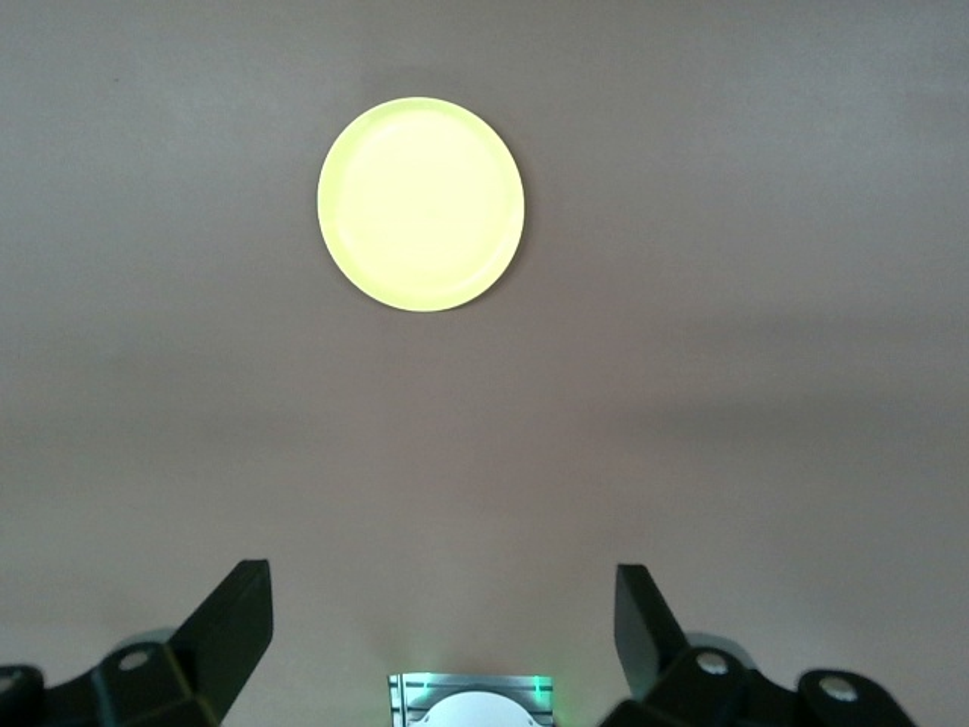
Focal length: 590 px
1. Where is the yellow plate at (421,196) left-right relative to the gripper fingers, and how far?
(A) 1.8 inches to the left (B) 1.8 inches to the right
(A) 1.8 inches to the left
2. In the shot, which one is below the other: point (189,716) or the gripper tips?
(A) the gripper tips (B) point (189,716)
(B) point (189,716)
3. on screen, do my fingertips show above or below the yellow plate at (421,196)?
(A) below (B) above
(A) below
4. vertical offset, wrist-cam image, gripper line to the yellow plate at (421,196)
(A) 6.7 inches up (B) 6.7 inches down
(A) 6.7 inches up
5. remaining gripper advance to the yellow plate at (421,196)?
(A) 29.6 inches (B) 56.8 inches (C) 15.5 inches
(C) 15.5 inches
